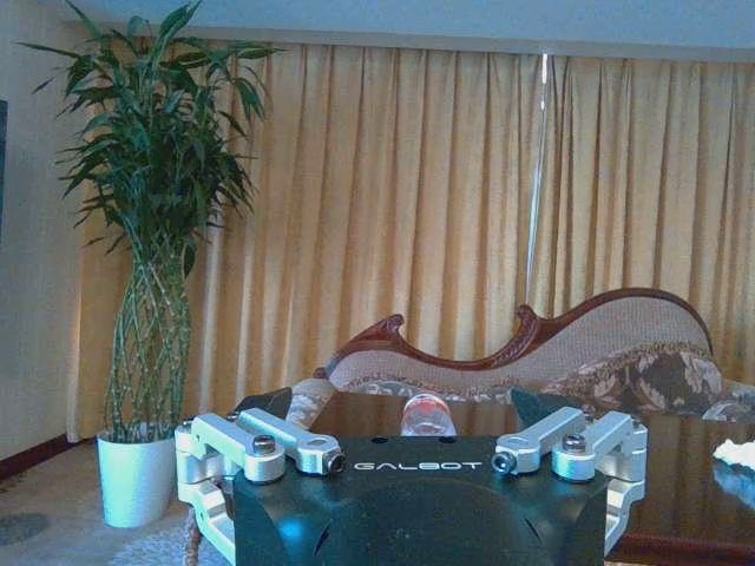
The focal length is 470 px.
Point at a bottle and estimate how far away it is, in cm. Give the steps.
Position in the image: (427, 415)
Edges: (402, 415), (451, 415)
Size in the image = 451 − 402 = 49 px
Actual size ≈ 5.8 cm
Distance = focal length × actual size / size in the image = 470 × 5.8 / 49 = 55.6 cm
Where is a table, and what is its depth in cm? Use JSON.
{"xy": [661, 472], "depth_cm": 56.3}
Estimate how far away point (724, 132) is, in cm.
252.2
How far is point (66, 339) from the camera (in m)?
2.529
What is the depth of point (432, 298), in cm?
254.8
